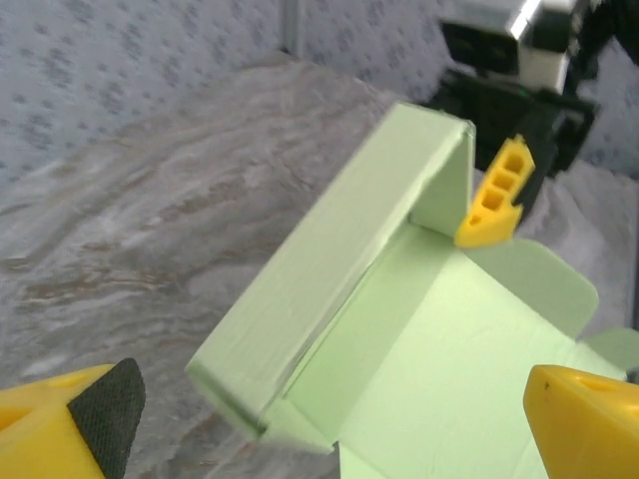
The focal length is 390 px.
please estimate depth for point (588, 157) 68.9 cm
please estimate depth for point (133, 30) 55.7 cm
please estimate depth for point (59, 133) 53.1 cm
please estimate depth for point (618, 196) 57.4 cm
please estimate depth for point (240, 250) 44.6 cm
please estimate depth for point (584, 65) 25.5 cm
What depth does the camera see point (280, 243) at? 45.8 cm
